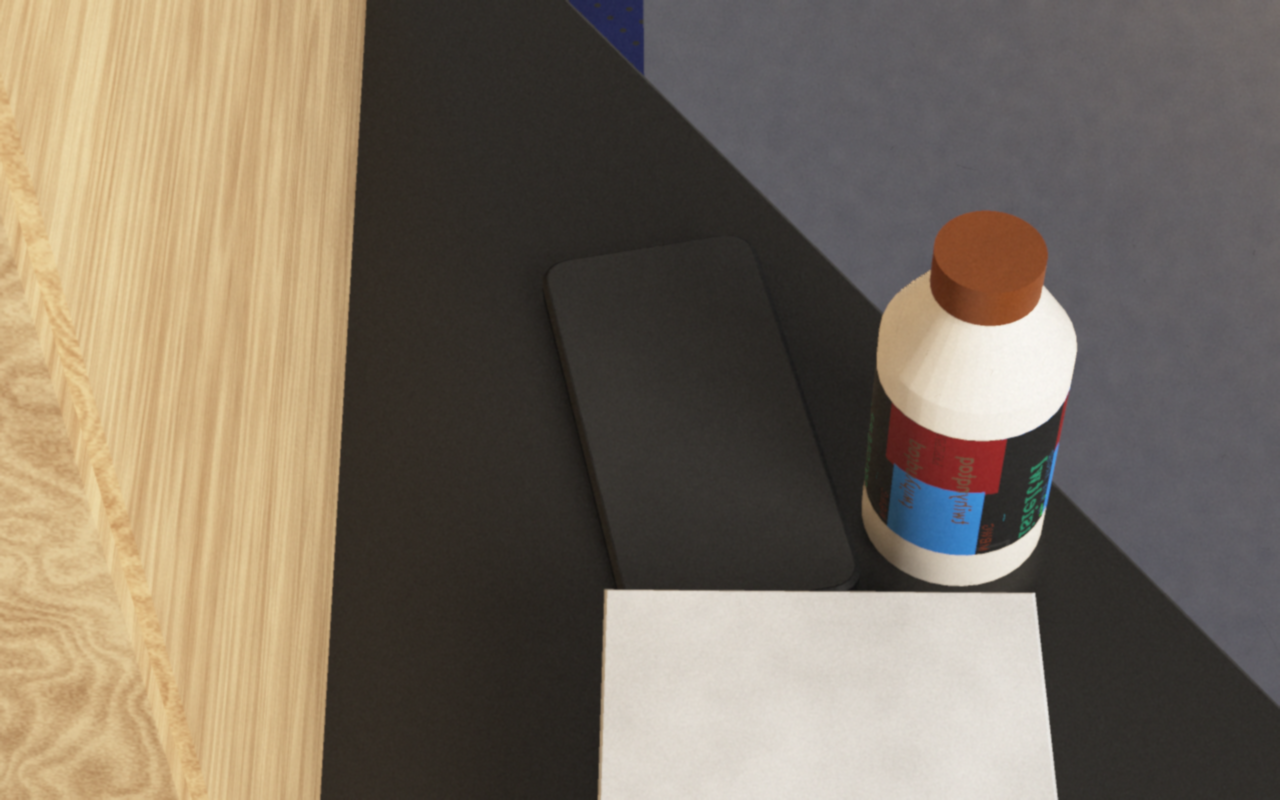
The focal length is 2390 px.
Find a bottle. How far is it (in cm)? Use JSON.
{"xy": [968, 405], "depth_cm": 63.9}
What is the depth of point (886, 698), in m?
0.624
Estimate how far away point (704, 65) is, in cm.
143.5
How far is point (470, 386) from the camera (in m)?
0.751
